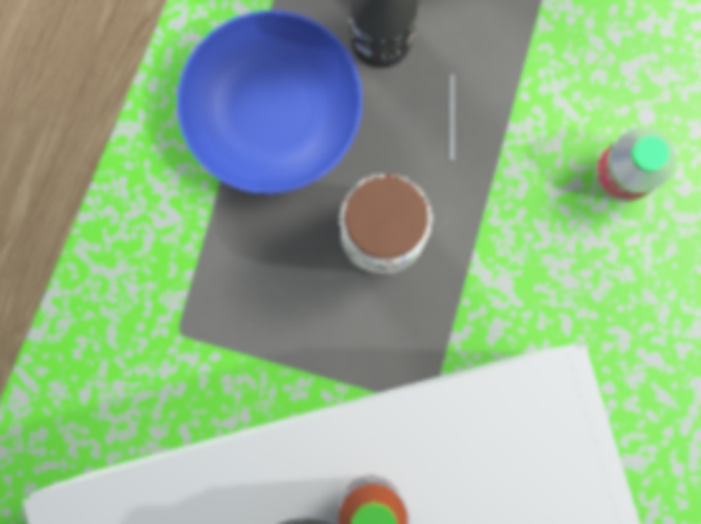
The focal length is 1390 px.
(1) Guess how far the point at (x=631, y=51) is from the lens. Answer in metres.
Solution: 1.36 meters
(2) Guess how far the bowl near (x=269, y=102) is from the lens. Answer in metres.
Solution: 1.36 meters
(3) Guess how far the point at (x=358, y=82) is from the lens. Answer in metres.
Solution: 1.32 meters
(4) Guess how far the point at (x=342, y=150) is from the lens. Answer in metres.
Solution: 1.32 meters
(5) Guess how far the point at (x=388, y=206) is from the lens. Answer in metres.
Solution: 1.21 meters
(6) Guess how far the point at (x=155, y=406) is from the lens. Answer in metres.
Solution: 1.34 meters
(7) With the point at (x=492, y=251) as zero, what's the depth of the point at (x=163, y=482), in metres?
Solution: -0.28 meters
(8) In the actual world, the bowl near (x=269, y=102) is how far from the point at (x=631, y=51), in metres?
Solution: 0.35 meters
